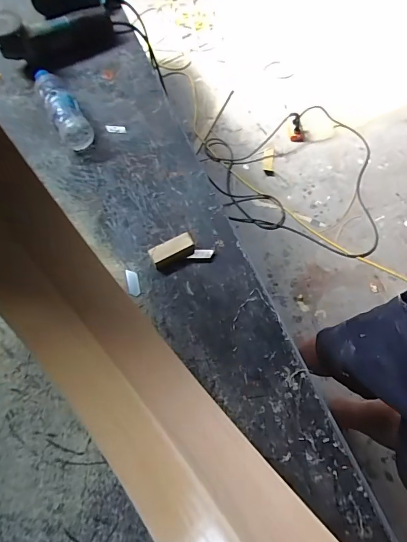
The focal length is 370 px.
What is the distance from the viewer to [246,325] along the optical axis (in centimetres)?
60.1

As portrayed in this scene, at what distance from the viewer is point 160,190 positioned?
70.9 centimetres

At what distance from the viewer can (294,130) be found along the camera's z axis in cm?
172.4

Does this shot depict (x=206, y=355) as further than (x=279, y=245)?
No

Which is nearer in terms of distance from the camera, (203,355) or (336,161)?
(203,355)

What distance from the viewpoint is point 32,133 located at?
0.77 m

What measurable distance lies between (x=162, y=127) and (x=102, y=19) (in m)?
0.32

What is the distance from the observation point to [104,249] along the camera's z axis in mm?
660

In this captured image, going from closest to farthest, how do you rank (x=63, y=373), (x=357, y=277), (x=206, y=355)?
(x=63, y=373) < (x=206, y=355) < (x=357, y=277)

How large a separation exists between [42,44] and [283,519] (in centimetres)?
101.3

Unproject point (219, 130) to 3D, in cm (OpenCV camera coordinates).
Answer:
(7.7, -66.9, 173.9)

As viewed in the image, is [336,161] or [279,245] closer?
[279,245]

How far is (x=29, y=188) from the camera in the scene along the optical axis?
19.86 inches

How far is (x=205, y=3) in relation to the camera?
209.8 cm

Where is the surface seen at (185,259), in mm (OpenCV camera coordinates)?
(-32, -20, 638)

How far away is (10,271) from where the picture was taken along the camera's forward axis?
51.5cm

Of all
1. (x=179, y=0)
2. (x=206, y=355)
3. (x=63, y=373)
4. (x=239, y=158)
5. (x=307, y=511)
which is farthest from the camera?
(x=179, y=0)

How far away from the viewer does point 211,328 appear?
60.0 cm

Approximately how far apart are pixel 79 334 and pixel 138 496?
0.747 feet

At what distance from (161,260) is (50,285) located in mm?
181

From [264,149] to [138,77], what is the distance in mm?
984

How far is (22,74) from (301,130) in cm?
128.7

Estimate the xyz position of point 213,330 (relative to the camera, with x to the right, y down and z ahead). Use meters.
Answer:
(0.016, 0.098, 0.599)
